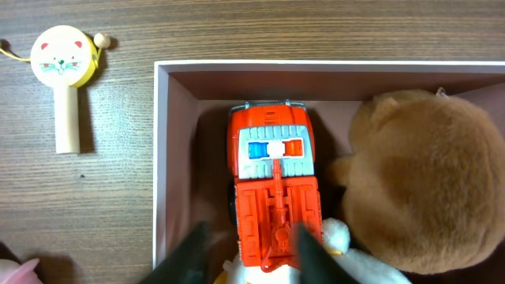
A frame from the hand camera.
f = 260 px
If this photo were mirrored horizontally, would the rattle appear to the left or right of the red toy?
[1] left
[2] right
2
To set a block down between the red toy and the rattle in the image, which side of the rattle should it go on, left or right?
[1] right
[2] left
1
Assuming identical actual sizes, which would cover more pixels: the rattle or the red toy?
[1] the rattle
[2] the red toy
2
